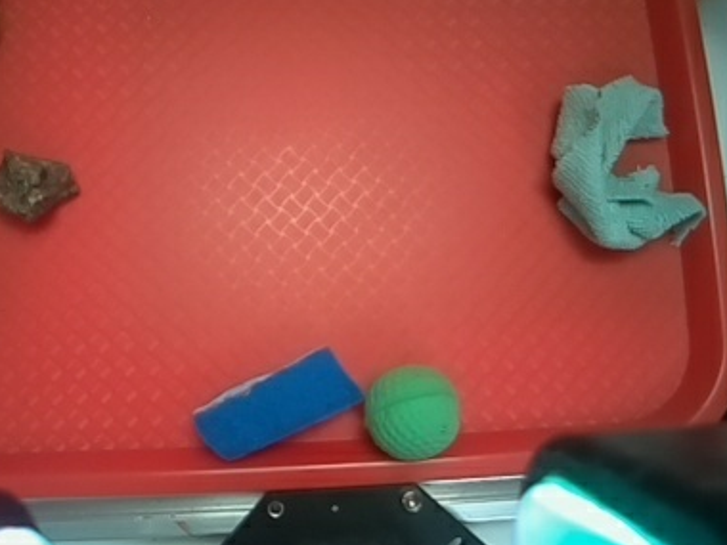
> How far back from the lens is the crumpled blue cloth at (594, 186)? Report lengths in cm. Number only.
29.2
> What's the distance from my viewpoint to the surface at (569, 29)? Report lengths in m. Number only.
0.329
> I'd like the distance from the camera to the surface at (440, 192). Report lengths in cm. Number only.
30.7
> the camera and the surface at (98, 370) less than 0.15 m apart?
no
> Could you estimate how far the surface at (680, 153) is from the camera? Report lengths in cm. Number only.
31.6
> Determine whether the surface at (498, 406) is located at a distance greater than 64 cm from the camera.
no
